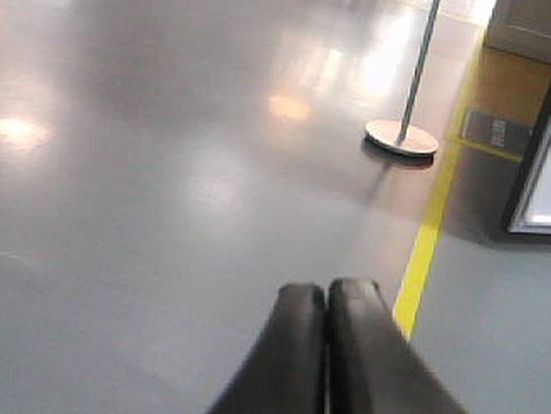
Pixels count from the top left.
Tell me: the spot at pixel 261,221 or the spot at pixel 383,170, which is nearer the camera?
the spot at pixel 261,221
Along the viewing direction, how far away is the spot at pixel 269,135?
9.0 ft
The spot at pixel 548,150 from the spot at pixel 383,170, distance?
2.0 ft
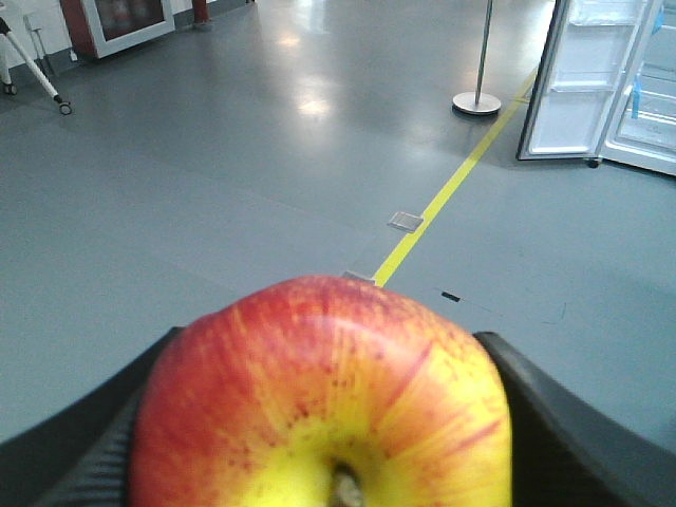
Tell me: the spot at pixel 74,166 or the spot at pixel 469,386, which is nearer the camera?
the spot at pixel 469,386
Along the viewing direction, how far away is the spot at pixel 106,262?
6.2 ft
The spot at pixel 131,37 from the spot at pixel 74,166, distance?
4.7 ft
